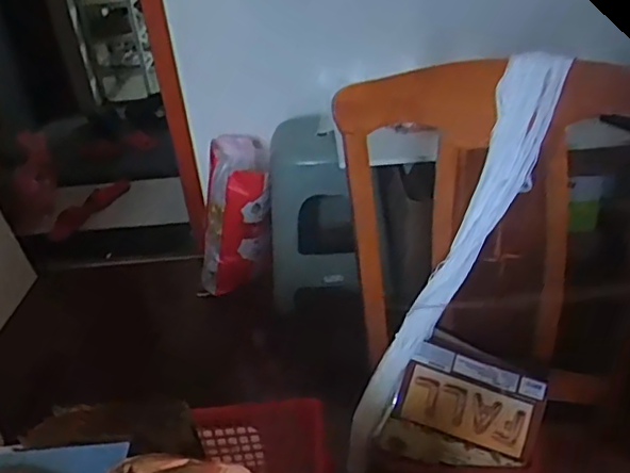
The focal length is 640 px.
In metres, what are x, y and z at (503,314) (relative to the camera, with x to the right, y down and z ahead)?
(0.328, 0.136, 1.117)

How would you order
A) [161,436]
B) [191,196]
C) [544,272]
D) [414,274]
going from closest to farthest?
[161,436] → [544,272] → [414,274] → [191,196]

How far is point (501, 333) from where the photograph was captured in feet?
3.758

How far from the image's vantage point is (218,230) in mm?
2191

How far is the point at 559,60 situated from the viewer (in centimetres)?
95.3

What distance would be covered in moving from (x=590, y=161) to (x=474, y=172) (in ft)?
5.415

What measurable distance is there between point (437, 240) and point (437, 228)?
22 millimetres

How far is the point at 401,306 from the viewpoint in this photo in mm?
2051

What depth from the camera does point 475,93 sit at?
104.6 cm

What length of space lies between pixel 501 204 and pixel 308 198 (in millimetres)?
1198

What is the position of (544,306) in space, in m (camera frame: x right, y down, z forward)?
(0.408, 0.124, 1.147)

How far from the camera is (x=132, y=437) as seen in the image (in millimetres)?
913

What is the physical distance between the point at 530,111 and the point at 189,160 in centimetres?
156.4

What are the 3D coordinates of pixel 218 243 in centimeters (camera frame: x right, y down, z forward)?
(-33.2, 2.4, 222.1)

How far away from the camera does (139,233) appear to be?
110.29 inches

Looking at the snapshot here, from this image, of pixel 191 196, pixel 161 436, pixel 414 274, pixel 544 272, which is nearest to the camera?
pixel 161 436

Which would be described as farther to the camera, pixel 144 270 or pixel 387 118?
pixel 144 270

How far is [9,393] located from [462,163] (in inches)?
45.65

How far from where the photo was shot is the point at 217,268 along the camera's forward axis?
226.2cm

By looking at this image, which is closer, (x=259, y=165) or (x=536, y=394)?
(x=536, y=394)

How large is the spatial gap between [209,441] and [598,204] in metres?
2.146

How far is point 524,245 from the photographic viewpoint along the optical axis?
1026 millimetres

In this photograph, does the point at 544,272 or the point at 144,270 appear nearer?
the point at 544,272
